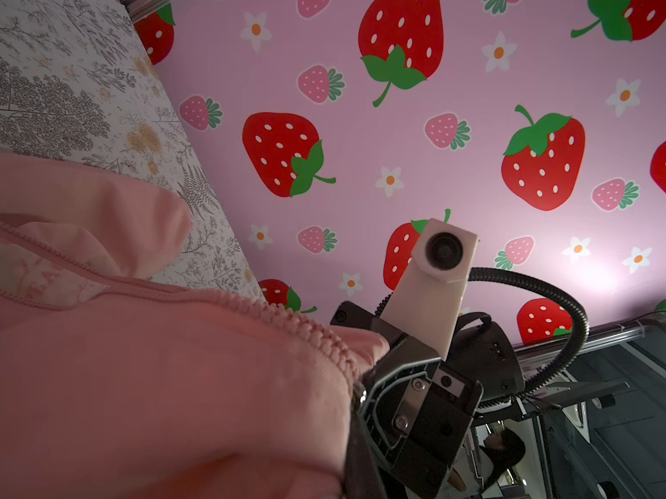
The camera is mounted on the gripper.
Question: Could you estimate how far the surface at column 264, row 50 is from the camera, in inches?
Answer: 24.1 inches

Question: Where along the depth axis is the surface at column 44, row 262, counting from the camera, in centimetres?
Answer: 20.7 centimetres

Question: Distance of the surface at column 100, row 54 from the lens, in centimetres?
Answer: 45.5 centimetres

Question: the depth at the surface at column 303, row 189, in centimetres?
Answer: 68.3 centimetres

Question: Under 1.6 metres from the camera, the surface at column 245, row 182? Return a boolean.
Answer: true

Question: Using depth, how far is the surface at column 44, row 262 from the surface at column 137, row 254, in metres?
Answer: 0.150 metres

